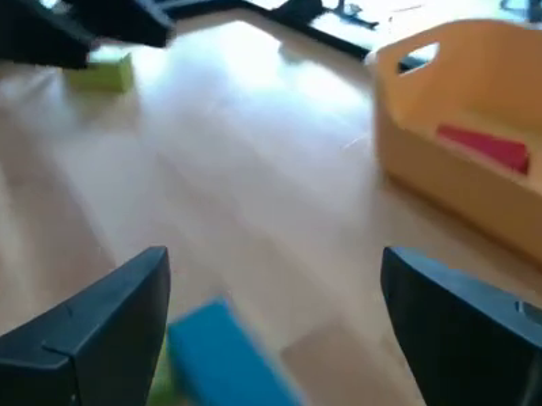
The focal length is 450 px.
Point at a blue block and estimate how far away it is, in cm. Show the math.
Pixel: (241, 395)
Opposite edges: (196, 404), (262, 357)
Size in the image = sqrt((262 - 196)**2 + (404 - 357)**2) = 81 px
Physical size ~ 3.1 cm
Distance from the camera = focal length * physical size / size in the image = 450 * 3.1 / 81 = 17.2 cm
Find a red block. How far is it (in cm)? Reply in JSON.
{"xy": [507, 151], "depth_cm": 30.3}
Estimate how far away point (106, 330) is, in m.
0.069
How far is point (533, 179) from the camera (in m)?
0.296
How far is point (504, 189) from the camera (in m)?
0.233
